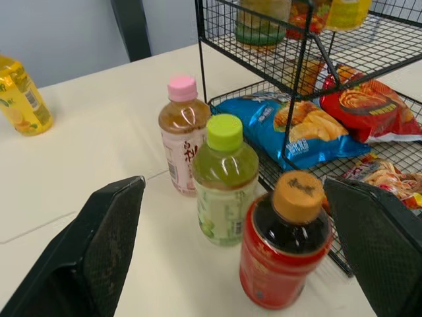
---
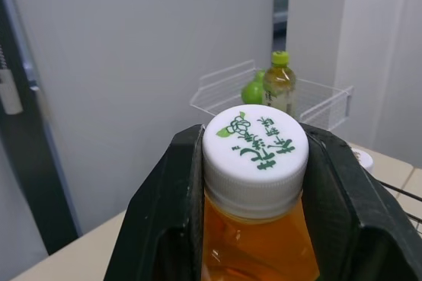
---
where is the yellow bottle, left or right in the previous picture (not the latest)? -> Right
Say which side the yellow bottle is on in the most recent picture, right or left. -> Right
